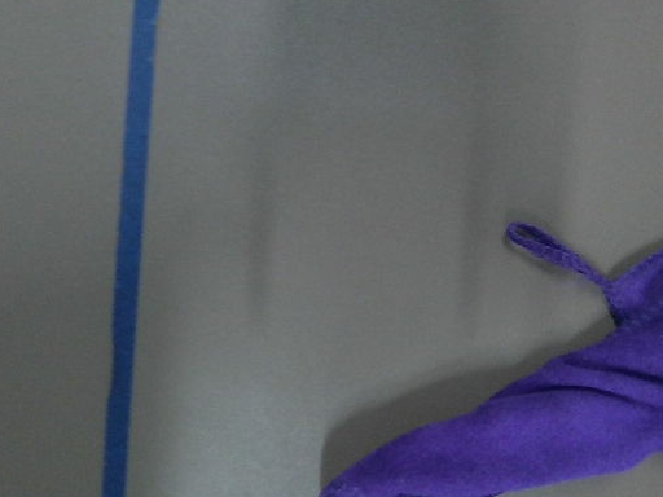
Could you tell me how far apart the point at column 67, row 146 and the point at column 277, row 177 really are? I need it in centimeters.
8.4

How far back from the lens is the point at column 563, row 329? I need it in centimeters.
25.3

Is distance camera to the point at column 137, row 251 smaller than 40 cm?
yes

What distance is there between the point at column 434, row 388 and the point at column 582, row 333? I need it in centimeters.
6.6

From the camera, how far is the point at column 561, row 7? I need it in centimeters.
24.4

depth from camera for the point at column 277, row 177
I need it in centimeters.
24.2

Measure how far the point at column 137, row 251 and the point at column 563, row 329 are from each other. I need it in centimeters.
17.9

